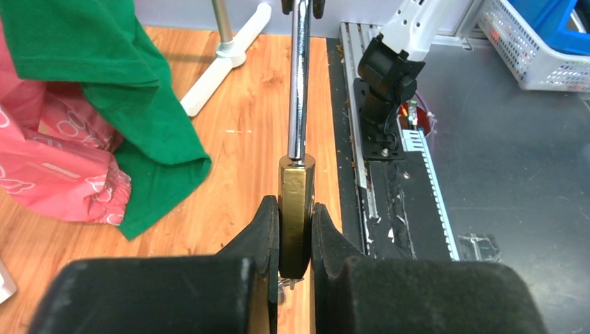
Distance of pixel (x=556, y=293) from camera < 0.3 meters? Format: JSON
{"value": false}
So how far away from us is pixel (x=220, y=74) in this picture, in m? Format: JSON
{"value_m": 0.562}
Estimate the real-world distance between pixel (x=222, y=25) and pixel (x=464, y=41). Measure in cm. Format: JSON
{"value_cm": 56.7}
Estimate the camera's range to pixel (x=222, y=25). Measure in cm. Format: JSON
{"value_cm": 54.4}
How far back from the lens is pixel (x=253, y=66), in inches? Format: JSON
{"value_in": 24.0}
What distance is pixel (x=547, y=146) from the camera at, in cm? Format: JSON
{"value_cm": 54.7}
